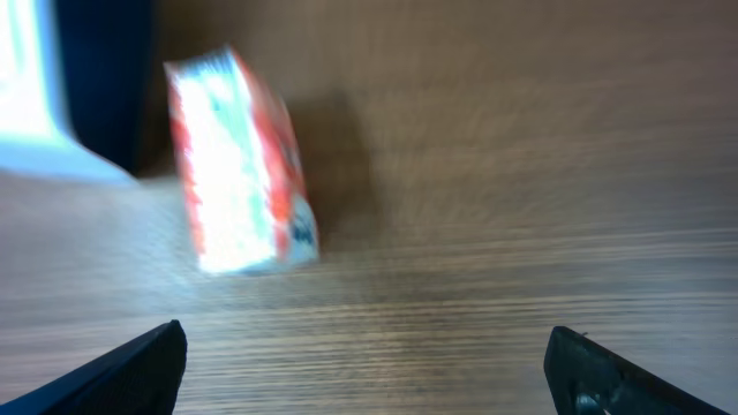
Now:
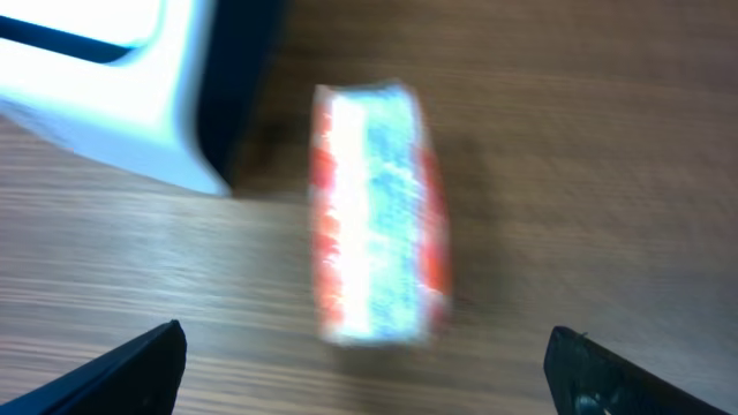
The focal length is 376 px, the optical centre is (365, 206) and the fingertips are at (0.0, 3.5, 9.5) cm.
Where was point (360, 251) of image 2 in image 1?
[224, 200]
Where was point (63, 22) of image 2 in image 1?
out of view
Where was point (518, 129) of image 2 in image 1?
[379, 75]
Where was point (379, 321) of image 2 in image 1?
[239, 252]
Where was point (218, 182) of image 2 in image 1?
[122, 169]
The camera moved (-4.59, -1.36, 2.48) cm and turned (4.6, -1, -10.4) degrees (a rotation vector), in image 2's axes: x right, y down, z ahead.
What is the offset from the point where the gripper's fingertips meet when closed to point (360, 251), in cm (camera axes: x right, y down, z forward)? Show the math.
In image 1: (224, 200)
Lens distortion: small
Without the rotation = (224, 200) rotated by (-4.6, 1, 10.4) degrees = (232, 205)
Disparity in x = 232 − 360 = -128 px
Pixels from centre = 232 − 365 = -133 px
Depth = (focal length × move right − pixels from centre × move ahead) / disparity = (376 × (-4.59) − (-133) × 2.48) / (-128) = (-1725.84 − (-329.84)) / (-128) = -1396 / (-128) = 10.9 cm
Right of the camera = (x − centre x) × depth / focal length = (360 − 365) × 10.9 / 376 = -0.1 cm
Down from the camera = (y − centre y) × depth / focal length = (251 − 206) × 10.9 / 376 = 1.3 cm
From the fingertips = (right, down, depth) − fingertips = (-0.1, 1.3, 10.9) − (0.0, 3.5, 9.5) = (-0.1, -2.2, 1.4) cm
Would the fingertips close on that exact spot? no
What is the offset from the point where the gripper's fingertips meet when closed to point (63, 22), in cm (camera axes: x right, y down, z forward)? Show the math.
In image 1: out of view, so can't triangulate
Estimated depth ≈ 10.7 cm
Right of the camera = (x − centre x) × depth / focal length = (63 − 365) × 10.7 / 376 = -8.6 cm
Down from the camera = (y − centre y) × depth / focal length = (22 − 206) × 10.7 / 376 = -5.2 cm
From the fingertips = (right, down, depth) − fingertips = (-8.6, -5.2, 10.7) − (0.0, 3.5, 9.5) = (-8.6, -8.7, 1.2) cm
Would the fingertips close on that exact spot? no
